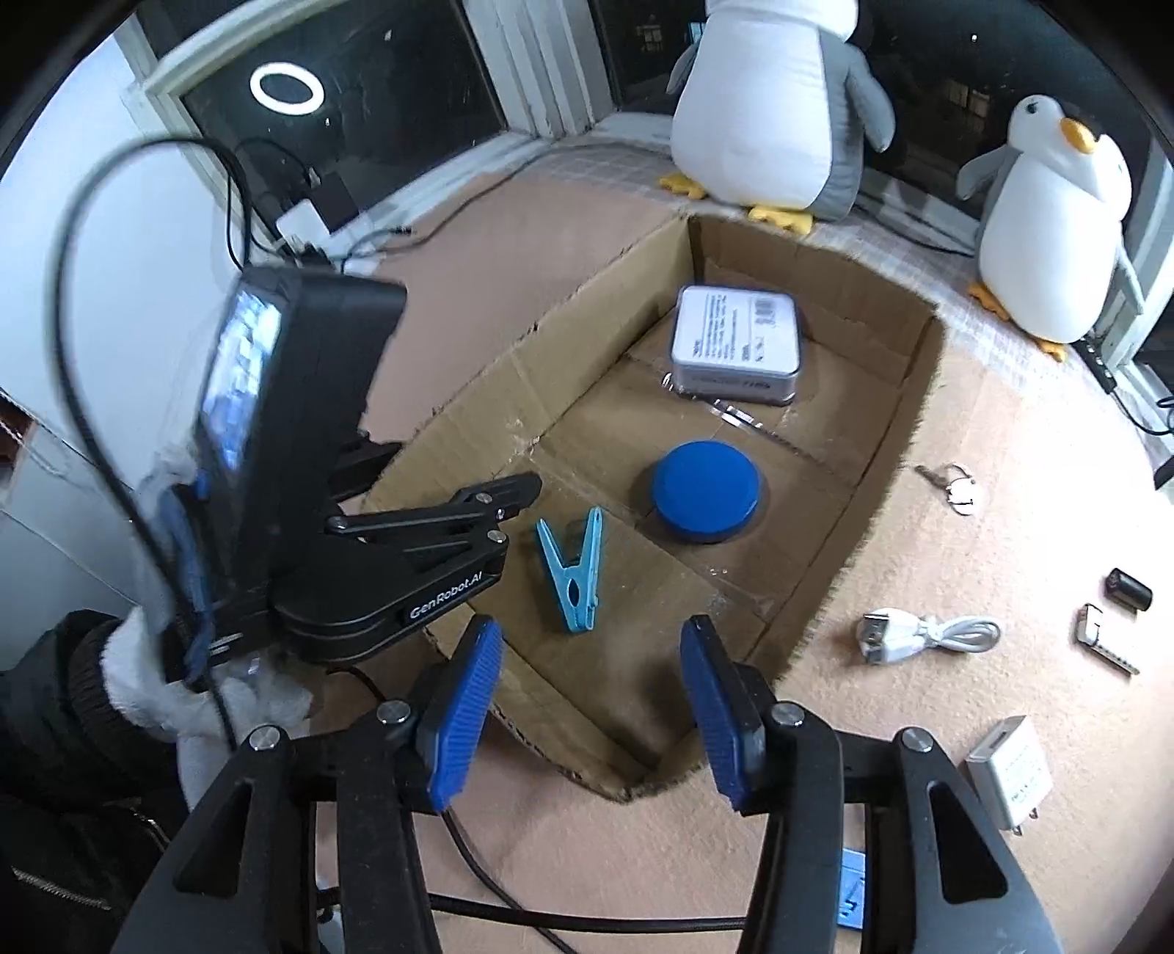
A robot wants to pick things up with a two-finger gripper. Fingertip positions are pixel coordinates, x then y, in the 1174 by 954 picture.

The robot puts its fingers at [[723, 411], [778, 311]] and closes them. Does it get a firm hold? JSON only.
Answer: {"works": false, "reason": "blocked"}

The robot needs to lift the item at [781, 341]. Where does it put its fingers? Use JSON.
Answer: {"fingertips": [[660, 349], [813, 360]]}

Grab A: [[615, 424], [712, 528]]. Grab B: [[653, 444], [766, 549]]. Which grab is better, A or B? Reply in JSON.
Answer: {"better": "B", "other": "finger_hits_object"}

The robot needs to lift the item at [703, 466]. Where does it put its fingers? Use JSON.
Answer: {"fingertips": [[632, 495], [779, 495]]}

